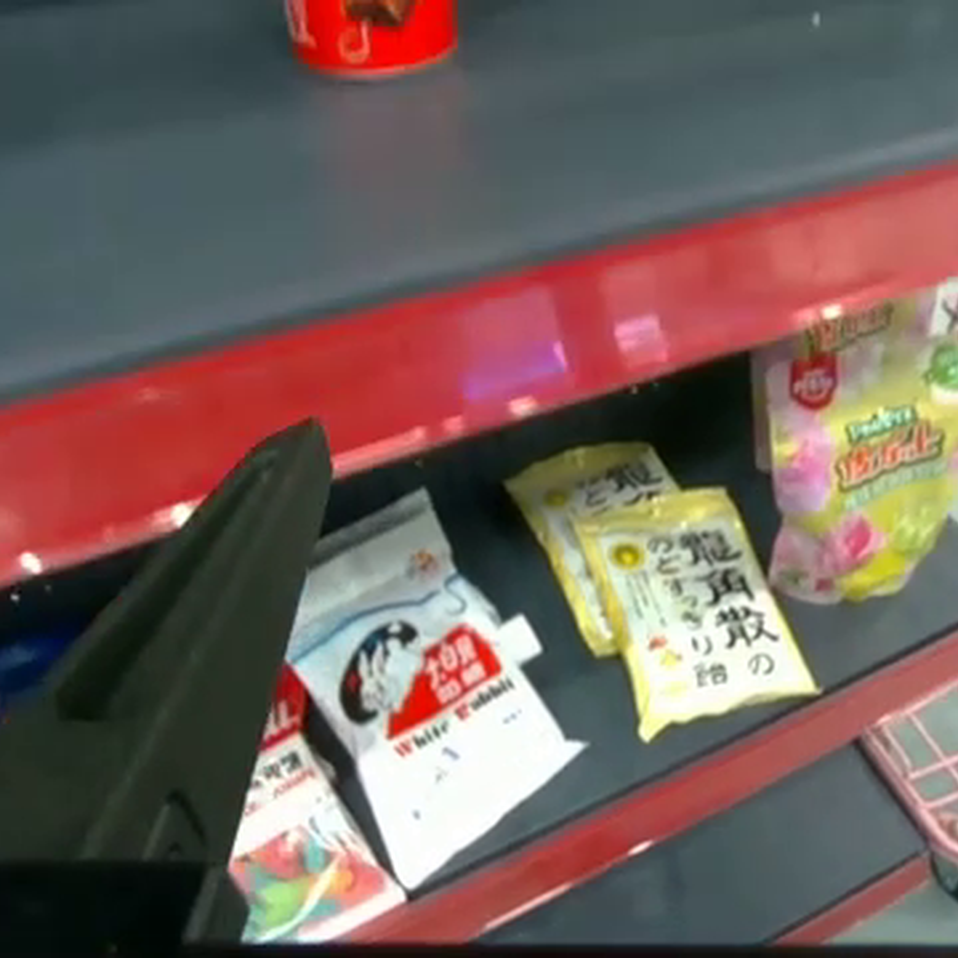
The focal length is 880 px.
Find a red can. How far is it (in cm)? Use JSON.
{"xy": [360, 38], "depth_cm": 33.7}
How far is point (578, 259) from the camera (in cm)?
25.4
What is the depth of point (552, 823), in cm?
56.2
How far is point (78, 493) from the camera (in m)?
0.219
